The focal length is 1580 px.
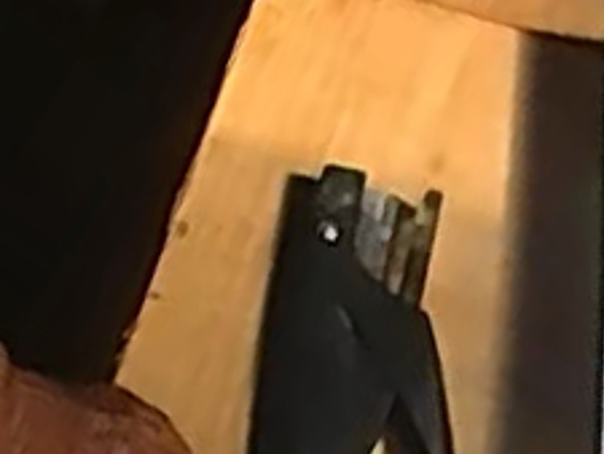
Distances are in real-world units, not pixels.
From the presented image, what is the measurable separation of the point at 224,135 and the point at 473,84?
10.9 cm

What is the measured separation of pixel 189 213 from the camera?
25.48 inches

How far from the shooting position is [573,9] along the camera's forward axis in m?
0.708

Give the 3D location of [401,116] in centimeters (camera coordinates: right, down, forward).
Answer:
(4.1, -4.6, 67.3)

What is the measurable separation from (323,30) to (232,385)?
0.560ft

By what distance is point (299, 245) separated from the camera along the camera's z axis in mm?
625

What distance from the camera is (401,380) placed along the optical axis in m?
0.599

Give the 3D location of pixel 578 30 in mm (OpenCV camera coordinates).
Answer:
(119, -86, 709)

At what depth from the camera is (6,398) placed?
499mm

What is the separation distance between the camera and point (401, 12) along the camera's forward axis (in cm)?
70.0

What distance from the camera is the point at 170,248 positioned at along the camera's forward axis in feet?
2.089

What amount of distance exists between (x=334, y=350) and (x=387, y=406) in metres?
0.028

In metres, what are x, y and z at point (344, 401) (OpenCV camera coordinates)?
(0.015, 0.064, 0.592)

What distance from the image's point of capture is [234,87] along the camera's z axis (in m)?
0.685

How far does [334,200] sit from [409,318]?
0.187 ft

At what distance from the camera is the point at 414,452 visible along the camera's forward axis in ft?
1.942
